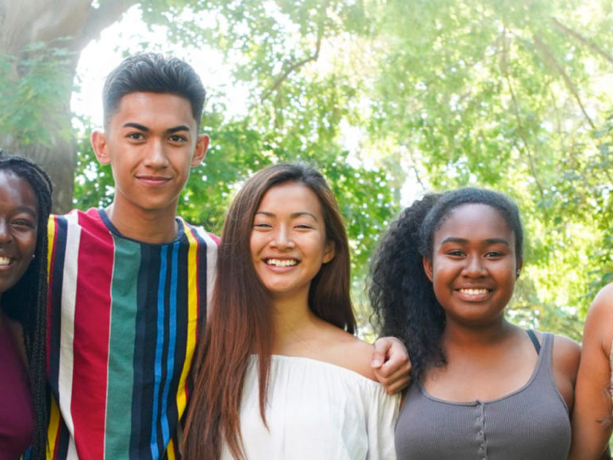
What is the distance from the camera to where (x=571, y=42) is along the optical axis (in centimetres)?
1238

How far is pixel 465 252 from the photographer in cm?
389

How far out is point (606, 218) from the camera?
9884 mm

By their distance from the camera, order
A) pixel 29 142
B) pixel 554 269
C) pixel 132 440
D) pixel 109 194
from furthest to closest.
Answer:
pixel 554 269, pixel 109 194, pixel 29 142, pixel 132 440

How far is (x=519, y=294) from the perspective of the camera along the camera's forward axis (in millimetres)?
7473

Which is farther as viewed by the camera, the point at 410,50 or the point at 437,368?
the point at 410,50

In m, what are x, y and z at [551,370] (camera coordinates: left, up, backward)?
(-0.90, -0.52, -3.85)

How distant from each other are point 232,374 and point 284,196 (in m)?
0.70

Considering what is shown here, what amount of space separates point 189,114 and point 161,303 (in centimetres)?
74

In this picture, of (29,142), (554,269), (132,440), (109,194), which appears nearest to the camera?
(132,440)

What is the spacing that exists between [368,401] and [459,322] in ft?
1.58

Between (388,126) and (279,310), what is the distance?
25.7 ft

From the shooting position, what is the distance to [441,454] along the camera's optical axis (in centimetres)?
368

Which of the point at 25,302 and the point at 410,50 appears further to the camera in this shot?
the point at 410,50

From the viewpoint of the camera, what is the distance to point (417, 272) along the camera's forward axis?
4.24 meters

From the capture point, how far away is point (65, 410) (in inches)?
149

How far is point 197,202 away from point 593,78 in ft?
18.9

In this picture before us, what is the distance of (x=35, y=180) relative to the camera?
4009 millimetres

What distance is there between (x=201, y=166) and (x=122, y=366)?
617 cm

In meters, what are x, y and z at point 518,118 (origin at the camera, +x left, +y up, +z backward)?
(-2.40, 1.26, -11.82)

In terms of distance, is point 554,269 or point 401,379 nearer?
point 401,379

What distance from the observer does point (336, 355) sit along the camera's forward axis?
3.90 metres

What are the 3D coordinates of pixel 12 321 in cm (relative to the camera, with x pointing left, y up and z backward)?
(113, -35, -402)
